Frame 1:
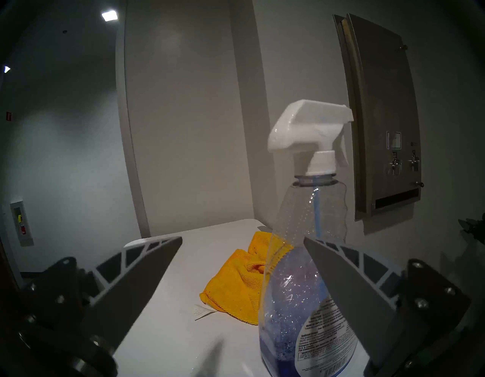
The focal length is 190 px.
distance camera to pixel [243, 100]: 67.1 centimeters.
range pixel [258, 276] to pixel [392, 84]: 72.6 centimeters.
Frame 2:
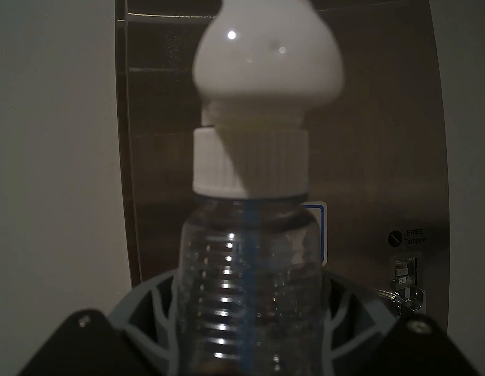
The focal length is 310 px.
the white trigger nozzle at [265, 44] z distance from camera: 8.1 centimeters.
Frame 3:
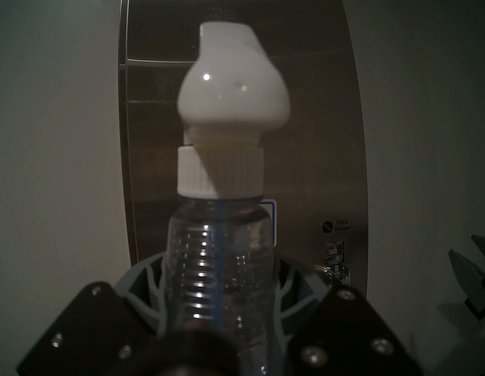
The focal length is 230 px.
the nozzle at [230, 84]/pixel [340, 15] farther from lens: Pixel [340, 15].
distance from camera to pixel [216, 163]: 8.6 centimeters.
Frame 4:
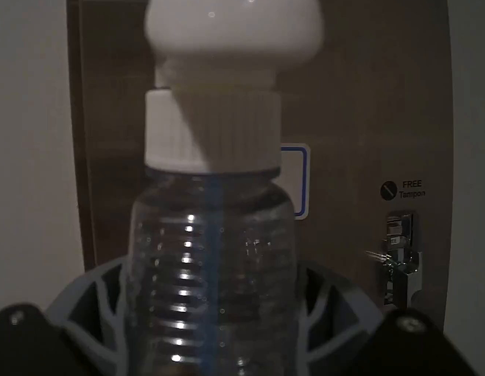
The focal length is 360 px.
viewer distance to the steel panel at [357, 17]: 26.9 centimeters.
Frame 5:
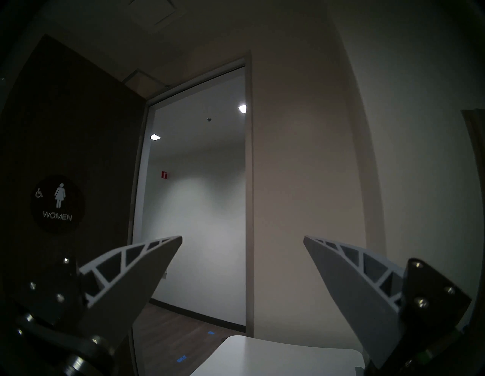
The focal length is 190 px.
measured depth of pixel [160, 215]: 328.6 centimeters.
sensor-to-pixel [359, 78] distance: 46.2 centimeters.
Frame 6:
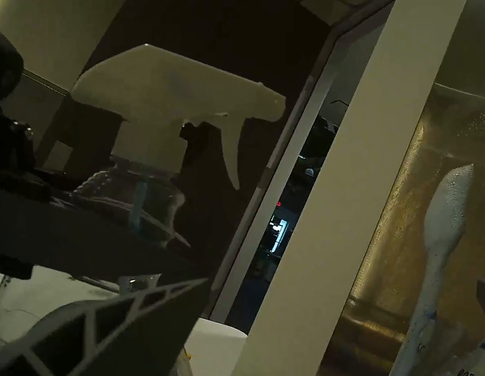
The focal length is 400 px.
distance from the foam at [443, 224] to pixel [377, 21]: 180.2 centimeters.
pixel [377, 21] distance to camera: 175.3 centimeters.
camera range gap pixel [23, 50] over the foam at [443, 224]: 164.2 centimeters.
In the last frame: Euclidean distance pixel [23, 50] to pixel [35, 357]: 214.8 centimeters.
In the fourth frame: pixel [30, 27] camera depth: 22.8 centimeters.
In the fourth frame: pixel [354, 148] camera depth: 28.5 centimeters.
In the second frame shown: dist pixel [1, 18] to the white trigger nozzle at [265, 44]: 30.1 centimeters.
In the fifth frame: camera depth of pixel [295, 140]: 78.5 centimeters.
